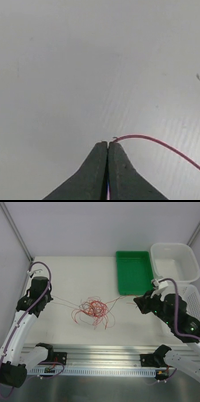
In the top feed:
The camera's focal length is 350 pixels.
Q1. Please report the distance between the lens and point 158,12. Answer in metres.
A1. Depth: 0.355 m.

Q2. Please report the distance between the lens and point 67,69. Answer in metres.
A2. Depth: 0.360 m.

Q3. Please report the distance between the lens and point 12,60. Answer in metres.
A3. Depth: 0.364 m.

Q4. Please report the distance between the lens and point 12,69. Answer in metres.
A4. Depth: 0.364 m.

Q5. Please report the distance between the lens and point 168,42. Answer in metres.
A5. Depth: 0.353 m.

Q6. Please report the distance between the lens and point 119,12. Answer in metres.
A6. Depth: 0.358 m.

